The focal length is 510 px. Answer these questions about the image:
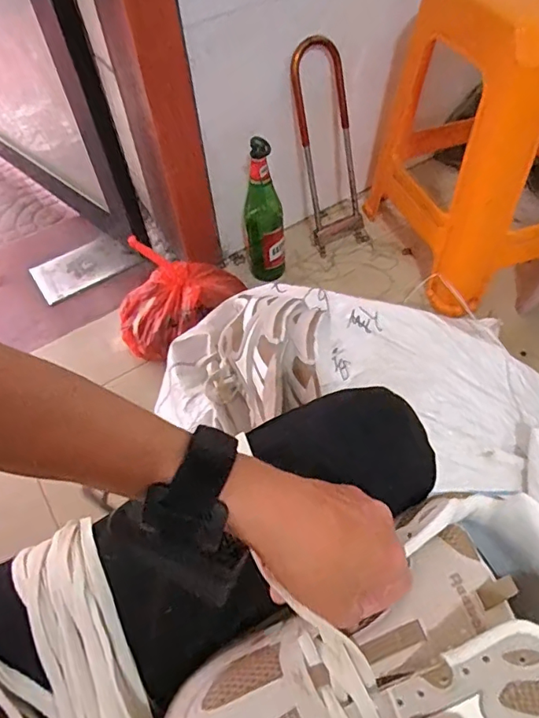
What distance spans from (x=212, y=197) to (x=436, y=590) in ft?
2.851

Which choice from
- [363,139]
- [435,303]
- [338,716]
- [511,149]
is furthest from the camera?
[363,139]

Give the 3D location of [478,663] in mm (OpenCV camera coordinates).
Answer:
(107, 155, 266)

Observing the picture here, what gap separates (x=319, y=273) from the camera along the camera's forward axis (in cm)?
100.0

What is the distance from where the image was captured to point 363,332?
782 mm

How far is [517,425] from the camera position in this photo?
739 millimetres

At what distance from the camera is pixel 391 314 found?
78.7cm

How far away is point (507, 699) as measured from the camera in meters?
0.267

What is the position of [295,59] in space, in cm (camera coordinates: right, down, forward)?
(4.4, -50.9, 83.6)

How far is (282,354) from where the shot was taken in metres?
0.621

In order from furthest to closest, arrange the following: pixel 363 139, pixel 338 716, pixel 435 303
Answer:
1. pixel 363 139
2. pixel 435 303
3. pixel 338 716

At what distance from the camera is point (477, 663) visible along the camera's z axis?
26.6cm

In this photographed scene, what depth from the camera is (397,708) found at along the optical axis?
0.271 metres

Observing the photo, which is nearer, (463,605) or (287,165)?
(463,605)

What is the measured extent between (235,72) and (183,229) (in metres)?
0.343

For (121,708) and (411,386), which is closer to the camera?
(121,708)

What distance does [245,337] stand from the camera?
2.126ft

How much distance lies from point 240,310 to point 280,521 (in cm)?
48.7

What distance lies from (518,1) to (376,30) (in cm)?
33.5

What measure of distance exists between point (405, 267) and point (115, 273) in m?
0.569

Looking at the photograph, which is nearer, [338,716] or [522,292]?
[338,716]

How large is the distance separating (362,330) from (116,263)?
0.509 metres

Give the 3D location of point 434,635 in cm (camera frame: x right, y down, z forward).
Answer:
(9.1, 15.2, 28.7)
